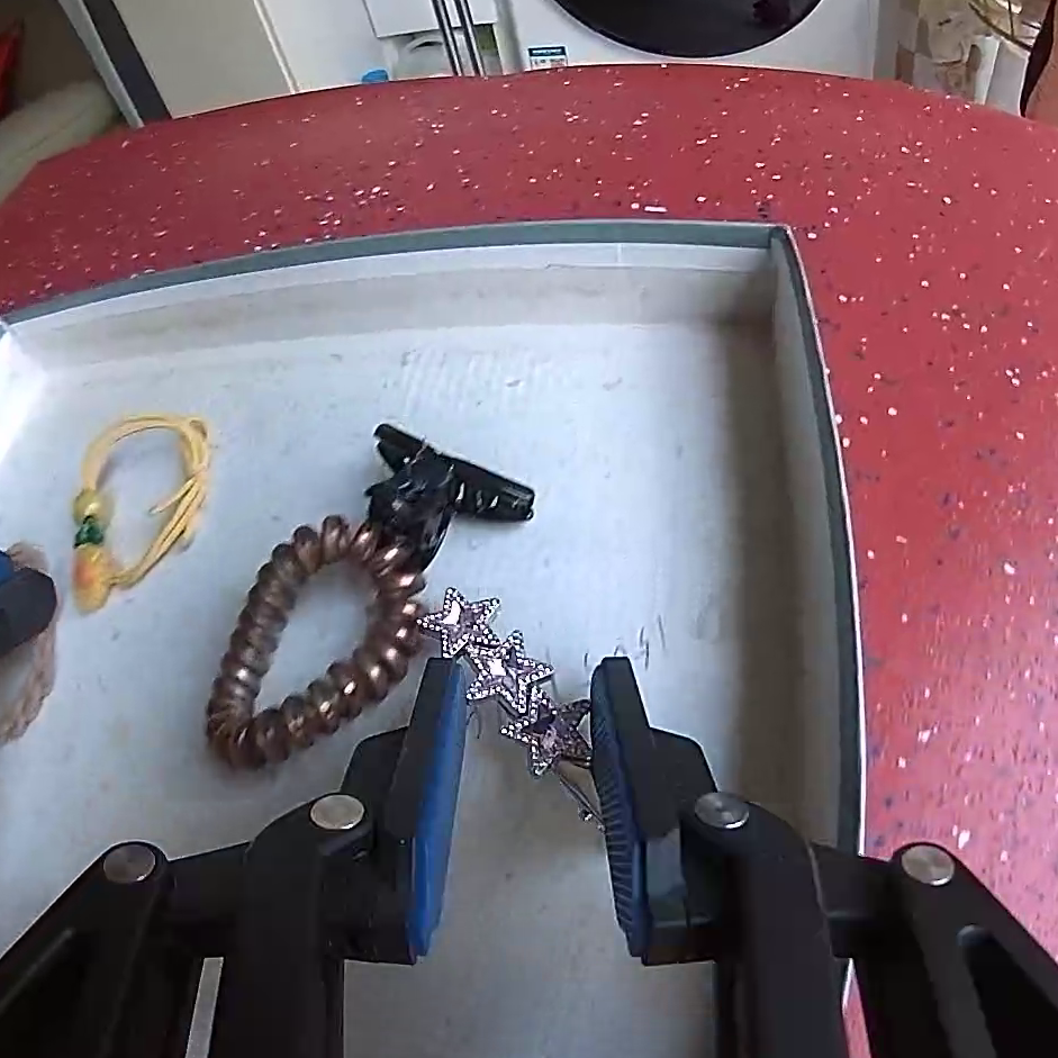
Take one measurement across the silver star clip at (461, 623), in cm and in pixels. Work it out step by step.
Real size ≈ 1.5 cm
Edges: (418, 620), (490, 625)
Apparent size = √((490 − 418)² + (625 − 620)²) = 72 px
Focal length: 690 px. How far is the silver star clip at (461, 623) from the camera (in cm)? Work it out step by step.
Distance = focal length × real size / apparent size = 690 × 1.5 / 72 = 14.4 cm
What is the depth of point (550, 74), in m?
0.295
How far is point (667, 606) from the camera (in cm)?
14.5
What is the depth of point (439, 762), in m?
0.087
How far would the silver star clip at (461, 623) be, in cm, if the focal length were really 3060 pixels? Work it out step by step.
Distance = focal length × real size / apparent size = 3060 × 1.5 / 72 = 63.8 cm
